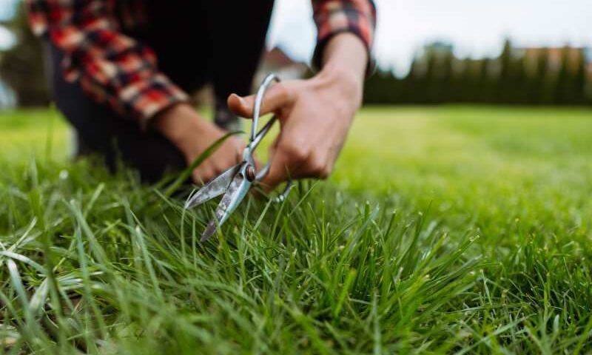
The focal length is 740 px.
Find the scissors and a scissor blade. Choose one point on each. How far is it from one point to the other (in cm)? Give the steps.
Scissors: pixel (238, 173), depth: about 67.1 cm
Scissor blade: pixel (227, 204), depth: about 64.2 cm
Gap across the image: about 2.8 cm
Depth gap = 67.1 - 64.2 = 2.9 cm
Straight-line distance = sqrt(gap across the image^2 + depth gap^2) = sqrt(2.8^2 + 2.9^2) = 4.0 cm
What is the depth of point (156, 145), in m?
1.00
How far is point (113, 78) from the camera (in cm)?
95.7
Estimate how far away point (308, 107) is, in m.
0.76
